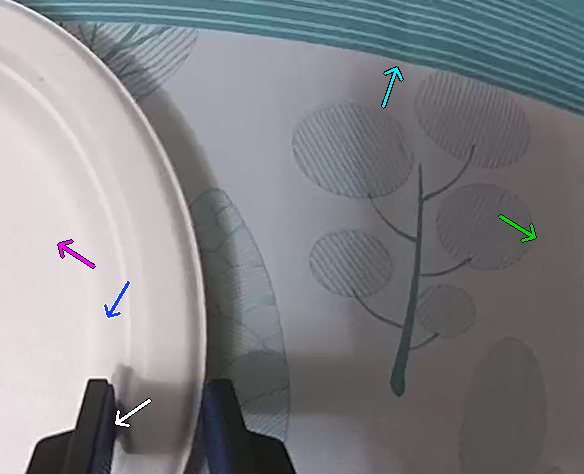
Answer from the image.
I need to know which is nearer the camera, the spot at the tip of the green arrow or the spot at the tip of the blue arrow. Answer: The spot at the tip of the blue arrow is closer.
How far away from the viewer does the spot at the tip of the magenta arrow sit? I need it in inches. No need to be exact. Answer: Approximately 5in.
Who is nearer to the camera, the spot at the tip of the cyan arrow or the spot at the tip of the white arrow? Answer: The spot at the tip of the white arrow.
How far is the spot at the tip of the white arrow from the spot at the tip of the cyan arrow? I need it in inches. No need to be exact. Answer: About 5in, straight-line.
